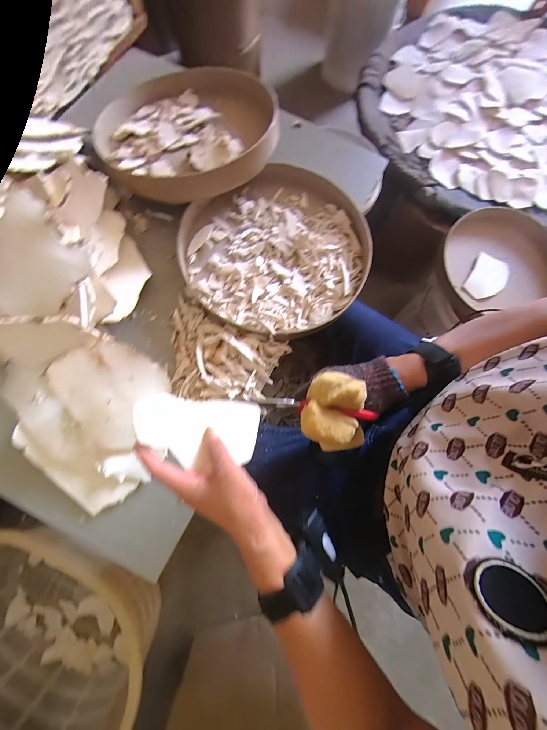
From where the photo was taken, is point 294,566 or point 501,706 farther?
point 294,566

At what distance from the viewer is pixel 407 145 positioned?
717mm

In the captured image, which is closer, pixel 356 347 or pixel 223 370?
pixel 223 370

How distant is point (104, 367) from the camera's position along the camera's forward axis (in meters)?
0.346

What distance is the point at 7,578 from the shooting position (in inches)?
30.39

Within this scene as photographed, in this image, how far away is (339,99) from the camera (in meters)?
1.160

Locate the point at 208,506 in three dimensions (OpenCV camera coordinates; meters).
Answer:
(-0.064, 0.137, 0.263)

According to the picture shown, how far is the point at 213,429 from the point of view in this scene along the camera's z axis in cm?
31.3

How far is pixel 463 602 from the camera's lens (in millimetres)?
148

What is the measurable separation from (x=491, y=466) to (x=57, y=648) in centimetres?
122.1

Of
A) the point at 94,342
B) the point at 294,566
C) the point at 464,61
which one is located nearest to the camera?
the point at 294,566

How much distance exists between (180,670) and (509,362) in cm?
120.9

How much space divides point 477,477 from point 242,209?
0.486m

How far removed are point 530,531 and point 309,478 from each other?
27.3 cm

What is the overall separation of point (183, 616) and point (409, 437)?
87.0 centimetres

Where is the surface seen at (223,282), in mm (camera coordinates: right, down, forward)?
(-83, -135, 443)

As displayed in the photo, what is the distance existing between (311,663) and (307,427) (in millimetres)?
192

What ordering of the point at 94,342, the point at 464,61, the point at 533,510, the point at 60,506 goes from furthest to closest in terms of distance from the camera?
the point at 464,61, the point at 60,506, the point at 94,342, the point at 533,510

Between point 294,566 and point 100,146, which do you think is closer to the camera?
point 294,566

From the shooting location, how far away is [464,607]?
14.7 centimetres

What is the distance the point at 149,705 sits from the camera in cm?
74.4

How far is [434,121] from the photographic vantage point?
2.340 ft

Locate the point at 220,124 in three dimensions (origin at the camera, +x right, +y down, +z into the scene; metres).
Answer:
(-0.093, -0.418, 0.472)
